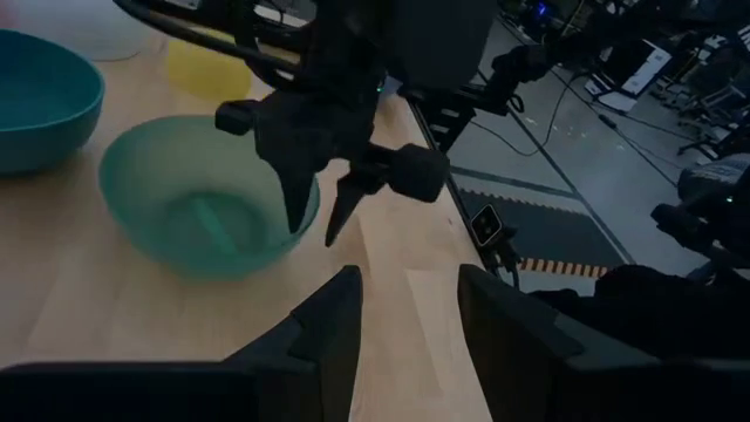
Prompt: Determine the displacement, expressed in the gripper frame, that brings the fingertips to the teal plastic bowl at (50,81). In centimeters, please. Tell me briefly.
Response: 32.2 centimetres left, 5.2 centimetres up and 28.1 centimetres forward to reach the teal plastic bowl at (50,81).

